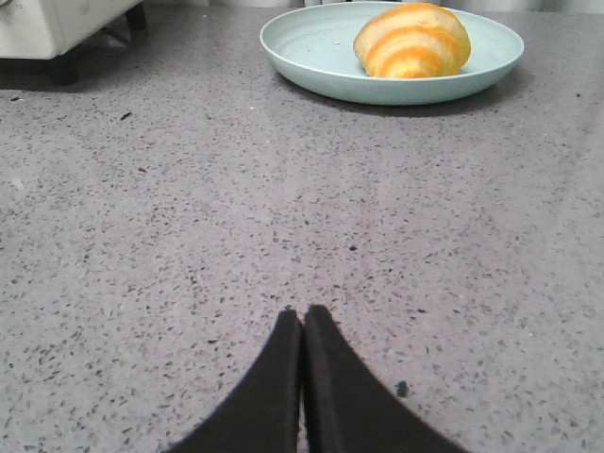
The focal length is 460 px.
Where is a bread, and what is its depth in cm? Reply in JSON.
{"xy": [416, 40], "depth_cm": 31.1}
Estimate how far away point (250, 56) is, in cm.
40.6
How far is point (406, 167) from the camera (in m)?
0.26
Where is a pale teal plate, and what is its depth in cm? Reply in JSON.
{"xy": [307, 41], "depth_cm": 41.6}
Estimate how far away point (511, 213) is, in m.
0.22
